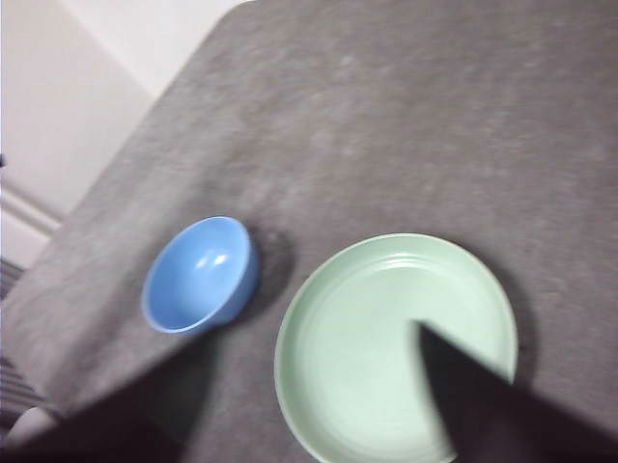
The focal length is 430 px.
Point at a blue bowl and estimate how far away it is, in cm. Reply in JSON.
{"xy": [200, 284], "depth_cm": 51.4}
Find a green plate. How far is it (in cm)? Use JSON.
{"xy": [354, 395], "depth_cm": 35.8}
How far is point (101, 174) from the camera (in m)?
0.811
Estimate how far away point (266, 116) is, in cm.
65.1
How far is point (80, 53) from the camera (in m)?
1.292
